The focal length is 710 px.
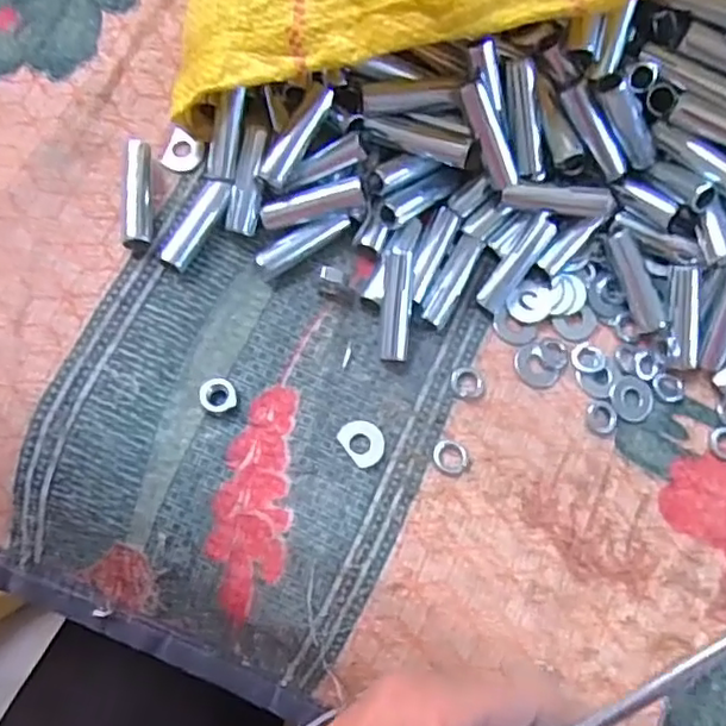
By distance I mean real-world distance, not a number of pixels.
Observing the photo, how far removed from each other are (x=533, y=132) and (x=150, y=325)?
0.17 meters

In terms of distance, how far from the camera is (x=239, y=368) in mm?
274

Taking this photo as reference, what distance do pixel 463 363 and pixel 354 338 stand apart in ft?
0.15

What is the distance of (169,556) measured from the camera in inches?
10.52

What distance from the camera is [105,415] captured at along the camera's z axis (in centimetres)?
26.1

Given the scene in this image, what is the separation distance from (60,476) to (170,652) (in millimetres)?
96

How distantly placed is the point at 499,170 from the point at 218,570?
0.19m

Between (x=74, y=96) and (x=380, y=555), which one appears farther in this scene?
(x=74, y=96)

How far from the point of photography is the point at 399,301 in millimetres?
274

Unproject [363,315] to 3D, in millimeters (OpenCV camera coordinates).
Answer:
(0, -19, 286)

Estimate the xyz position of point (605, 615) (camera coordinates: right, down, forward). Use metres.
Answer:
(0.090, 0.094, 0.263)

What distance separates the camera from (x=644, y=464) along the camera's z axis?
285mm

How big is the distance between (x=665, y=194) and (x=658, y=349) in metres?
0.06

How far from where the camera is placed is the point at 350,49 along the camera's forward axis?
0.24 m

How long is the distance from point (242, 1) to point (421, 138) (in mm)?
84

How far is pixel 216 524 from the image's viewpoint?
26.2 cm

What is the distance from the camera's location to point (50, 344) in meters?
0.26

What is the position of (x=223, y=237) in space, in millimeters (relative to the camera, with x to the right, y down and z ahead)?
(-56, -50, 284)

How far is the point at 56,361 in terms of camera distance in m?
0.26
